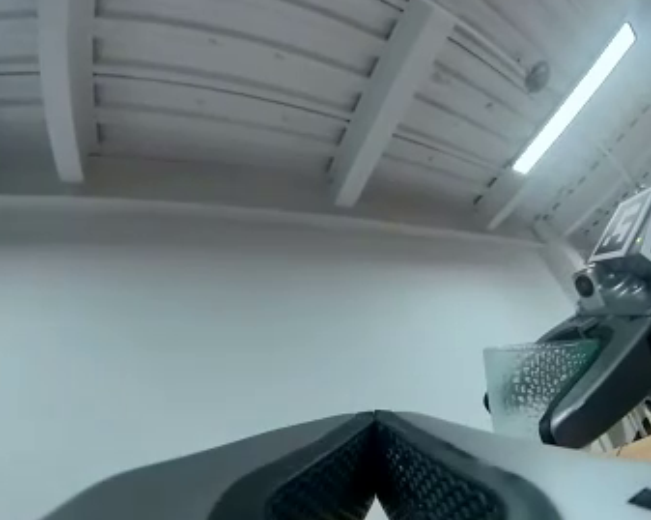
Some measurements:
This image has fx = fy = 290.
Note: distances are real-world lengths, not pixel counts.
Q1. how far is it the point at [549, 99] to the point at [468, 6]
A1. 107 centimeters

Q2. I'd like the distance from the camera to the point at [468, 6].
A2. 114 centimeters

Q3. Looking at this photo, what's the depth of the point at [136, 58]?
A3. 114 centimeters

Q4. Along the viewing direction, how far away is the point at [549, 99]?
A4. 163 centimeters

Q5. For the point at [234, 435] and the point at [250, 223], which is farther from the camera?
A5. the point at [250, 223]

